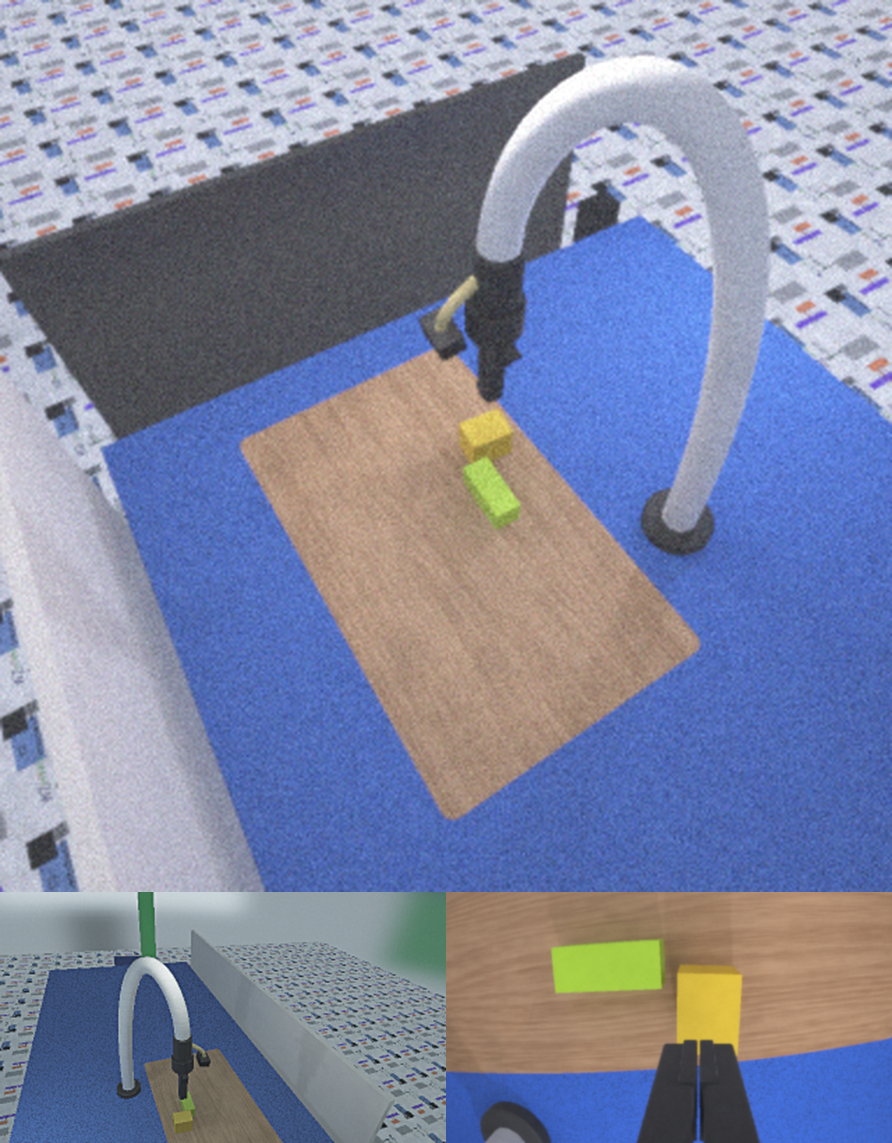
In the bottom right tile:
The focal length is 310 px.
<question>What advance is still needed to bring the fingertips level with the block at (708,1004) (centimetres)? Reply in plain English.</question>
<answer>Along the tool axis, the block at (708,1004) sits beyond the tool tip by 8.5 centimetres.</answer>
